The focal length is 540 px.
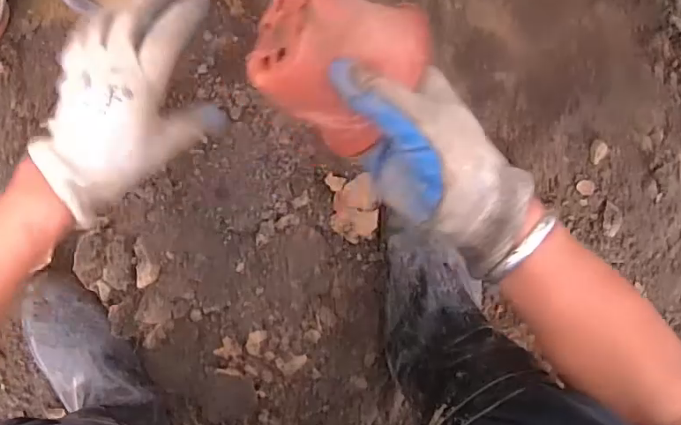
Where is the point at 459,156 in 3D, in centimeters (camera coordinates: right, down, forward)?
(6.3, -2.8, 27.7)

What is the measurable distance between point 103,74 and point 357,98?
15.8 centimetres

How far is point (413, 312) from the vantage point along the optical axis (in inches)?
19.10

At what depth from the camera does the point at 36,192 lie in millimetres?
299

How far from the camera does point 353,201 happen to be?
20.59 inches

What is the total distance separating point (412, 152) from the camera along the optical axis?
0.923 ft

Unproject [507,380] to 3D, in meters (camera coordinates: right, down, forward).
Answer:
(0.118, 0.108, 0.340)

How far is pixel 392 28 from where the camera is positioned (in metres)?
0.291

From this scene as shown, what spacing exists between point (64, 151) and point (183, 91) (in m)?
0.184

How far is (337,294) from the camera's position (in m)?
0.523

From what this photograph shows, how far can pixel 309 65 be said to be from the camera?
0.281m

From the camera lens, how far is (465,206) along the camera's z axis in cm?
28.8

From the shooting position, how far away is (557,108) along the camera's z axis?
551 millimetres

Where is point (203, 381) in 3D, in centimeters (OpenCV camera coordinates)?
(-13.4, 17.5, 52.8)
